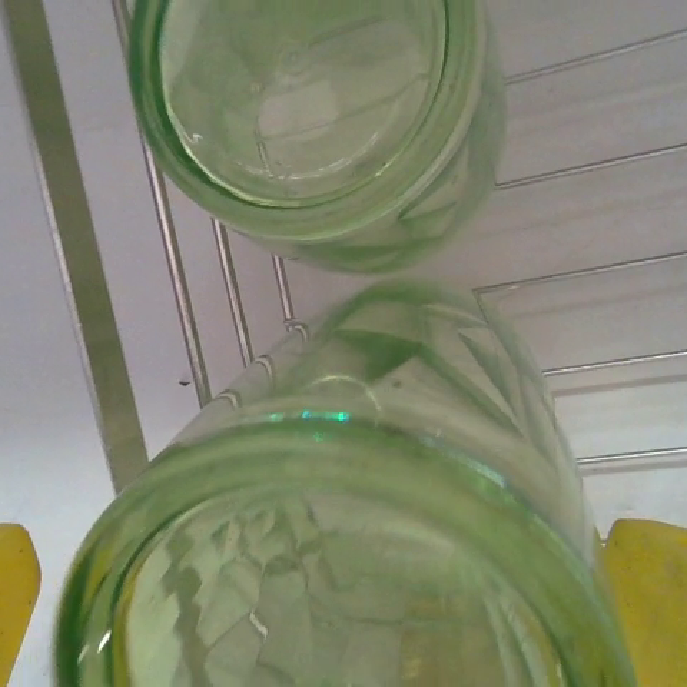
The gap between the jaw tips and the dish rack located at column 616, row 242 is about 16cm.
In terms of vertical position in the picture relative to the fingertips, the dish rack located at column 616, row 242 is further up.
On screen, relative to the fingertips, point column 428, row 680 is lower.
